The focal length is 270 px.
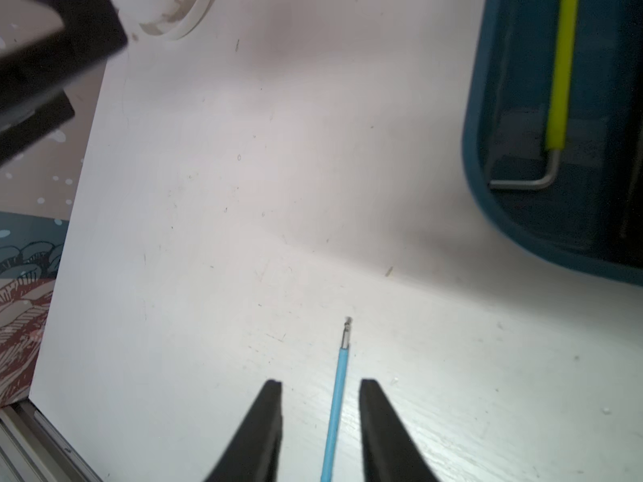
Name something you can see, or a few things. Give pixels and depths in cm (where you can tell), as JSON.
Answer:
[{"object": "box", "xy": [485, 167]}, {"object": "blue key", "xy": [337, 401], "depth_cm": 19.1}]

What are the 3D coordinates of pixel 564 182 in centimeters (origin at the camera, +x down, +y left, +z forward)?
(-3.1, -13.5, 15.3)

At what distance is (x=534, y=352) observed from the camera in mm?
153

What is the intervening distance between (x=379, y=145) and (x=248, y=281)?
5.82 inches

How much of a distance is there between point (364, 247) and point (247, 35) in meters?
0.22

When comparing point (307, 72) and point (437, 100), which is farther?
point (307, 72)

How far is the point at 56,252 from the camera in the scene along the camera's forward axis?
39.6 centimetres

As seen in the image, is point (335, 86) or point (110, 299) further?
point (110, 299)

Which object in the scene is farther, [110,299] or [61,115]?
[110,299]

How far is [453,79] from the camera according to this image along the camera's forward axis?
18.3 cm

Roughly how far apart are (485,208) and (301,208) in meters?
0.14

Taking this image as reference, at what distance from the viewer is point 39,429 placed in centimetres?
34.1

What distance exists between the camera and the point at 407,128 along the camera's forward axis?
0.19 m

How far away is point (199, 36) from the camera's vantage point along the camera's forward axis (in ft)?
0.94

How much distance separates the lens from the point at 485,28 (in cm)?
11.7

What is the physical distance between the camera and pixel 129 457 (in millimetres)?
269

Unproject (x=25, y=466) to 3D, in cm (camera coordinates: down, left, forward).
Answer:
(26.4, 37.1, 33.4)

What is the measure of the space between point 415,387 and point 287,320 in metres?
0.10
